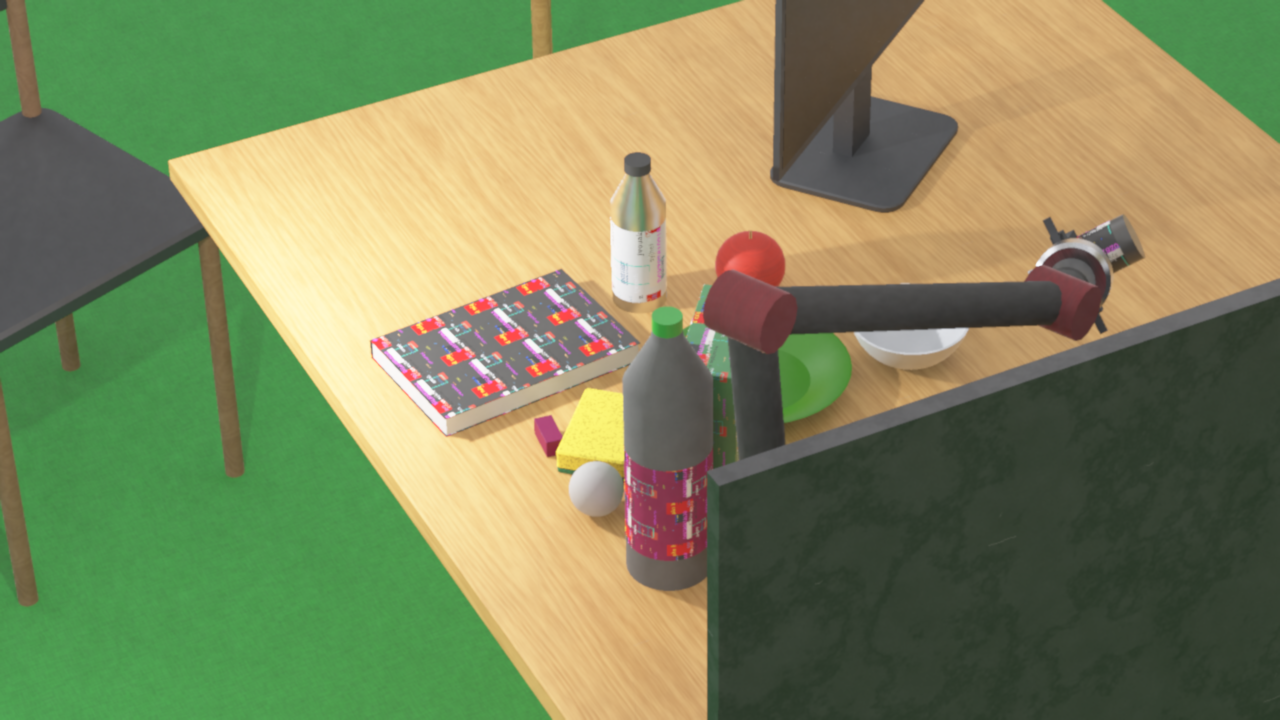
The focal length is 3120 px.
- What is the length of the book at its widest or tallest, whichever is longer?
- 0.8 ft
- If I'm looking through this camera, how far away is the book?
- 11.2 ft
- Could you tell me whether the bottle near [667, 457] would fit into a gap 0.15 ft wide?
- no
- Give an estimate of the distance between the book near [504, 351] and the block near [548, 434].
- 0.5 ft
